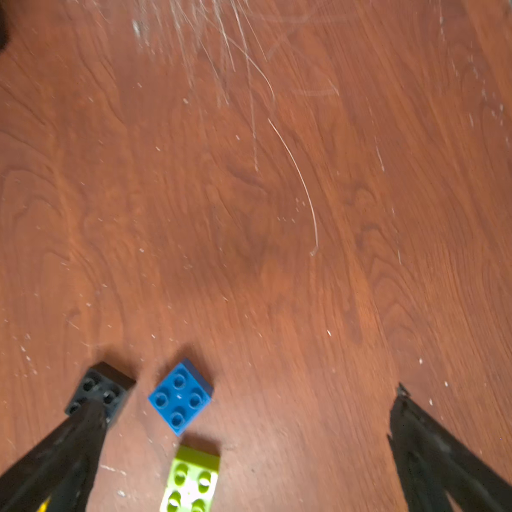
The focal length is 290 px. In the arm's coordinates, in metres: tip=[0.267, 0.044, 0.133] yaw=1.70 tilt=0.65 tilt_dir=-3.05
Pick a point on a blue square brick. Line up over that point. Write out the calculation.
Blue square brick: pixel (181, 396)
Spot straight below the gripper: (250, 358)
Gap right in the image ≈ -0.047 m
Gap up in the image ≈ -0.021 m
Image right, in the arm's axes = (cos(yaw), sin(yaw)) = (cos(1.70), sin(1.70)) = (-0.129, 0.992)
Image up, in the arm's axes = (-sin(yaw), cos(yaw)) = (-0.992, -0.129)
Move = gap right × image right + gap up × image up = -0.047 × (-0.129, 0.992) + (-0.021) × (-0.992, -0.129) = (0.027, -0.044) m
Goal = tip + move = (0.267, 0.044) + (0.027, -0.044) = (0.294, 0.000) m
Length of the move = √(0.027² + (-0.044)²) = 0.052 m
Lined up already (within 0.02 m)? 0.052 ≥ 0.02, so no
